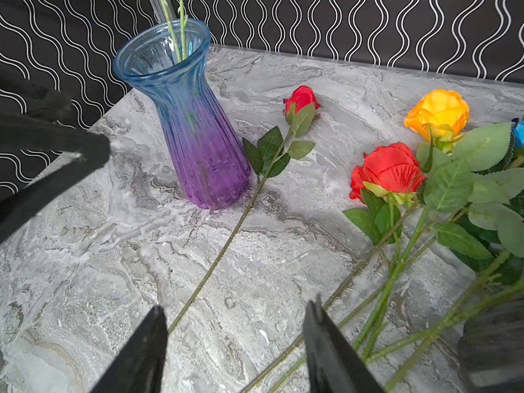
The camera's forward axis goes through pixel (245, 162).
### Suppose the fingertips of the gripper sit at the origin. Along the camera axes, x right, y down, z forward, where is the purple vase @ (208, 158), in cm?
(-3.0, -5.3, 24.4)

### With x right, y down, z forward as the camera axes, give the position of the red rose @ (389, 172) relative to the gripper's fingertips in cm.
(18.3, -3.7, 23.4)

